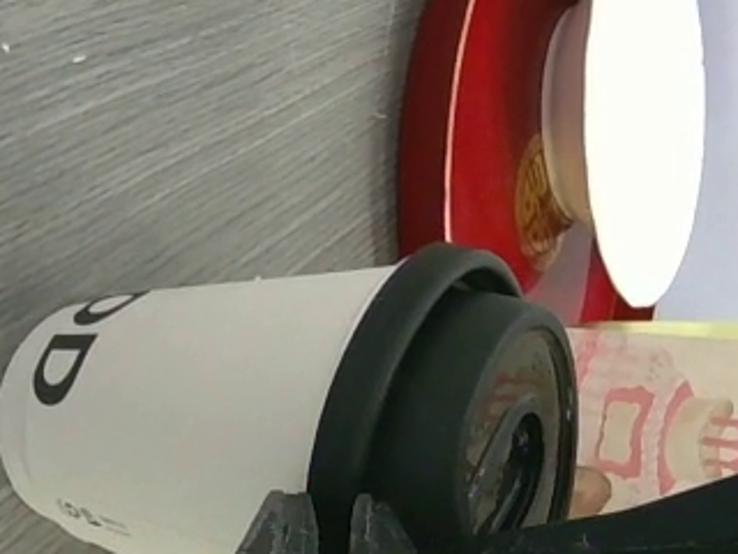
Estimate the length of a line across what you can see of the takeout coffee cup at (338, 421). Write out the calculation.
Physical size ≈ 13.4 cm
Endpoints: (7, 473), (572, 385)
Size in pixels = √((572 - 7)² + (473 - 385)²) = 572 px
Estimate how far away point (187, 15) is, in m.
0.260
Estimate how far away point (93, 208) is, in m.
0.239
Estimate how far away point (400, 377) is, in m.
0.156
